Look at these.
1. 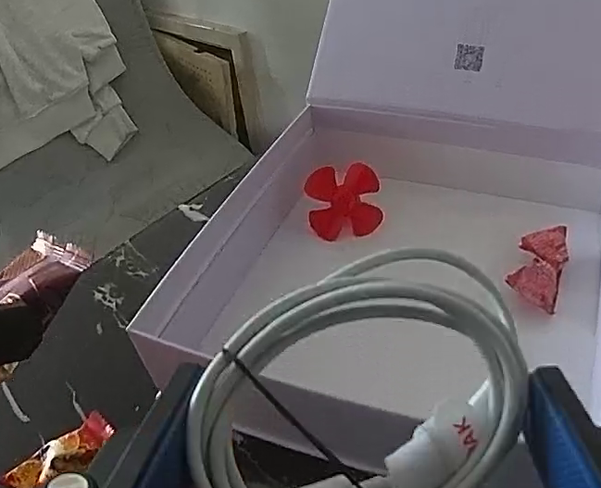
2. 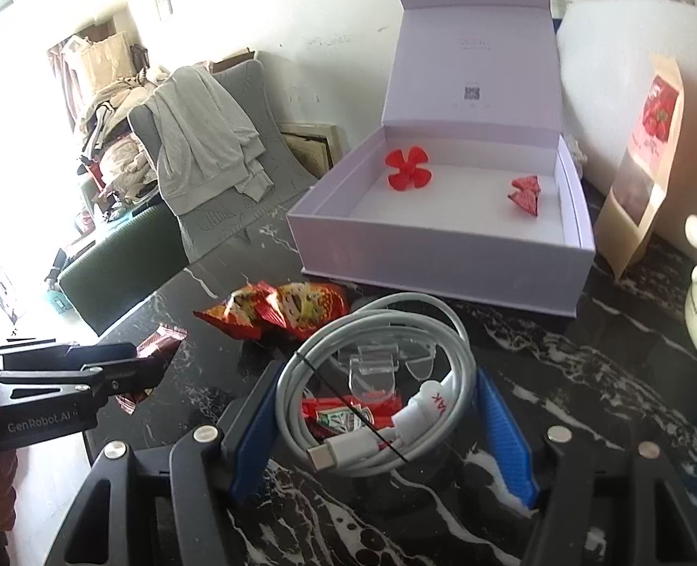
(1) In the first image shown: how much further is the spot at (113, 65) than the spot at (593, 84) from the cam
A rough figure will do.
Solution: 59 cm.
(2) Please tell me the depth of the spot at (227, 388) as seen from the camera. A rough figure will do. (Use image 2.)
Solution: 22 cm.
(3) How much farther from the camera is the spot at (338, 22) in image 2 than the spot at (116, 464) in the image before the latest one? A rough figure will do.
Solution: 58 cm.
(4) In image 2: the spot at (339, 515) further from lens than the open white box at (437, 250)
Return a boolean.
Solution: False
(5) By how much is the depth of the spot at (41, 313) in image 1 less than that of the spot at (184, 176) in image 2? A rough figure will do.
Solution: 63 cm.
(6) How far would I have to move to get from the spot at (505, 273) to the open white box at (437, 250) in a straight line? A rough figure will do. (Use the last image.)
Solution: 5 cm.
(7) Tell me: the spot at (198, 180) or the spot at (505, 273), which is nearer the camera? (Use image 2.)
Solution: The spot at (505, 273).
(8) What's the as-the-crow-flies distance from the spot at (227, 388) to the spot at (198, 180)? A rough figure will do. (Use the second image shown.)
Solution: 78 cm.
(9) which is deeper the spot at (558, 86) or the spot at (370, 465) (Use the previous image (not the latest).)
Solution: The spot at (558, 86).
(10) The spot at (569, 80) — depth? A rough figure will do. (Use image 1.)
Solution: 33 cm.
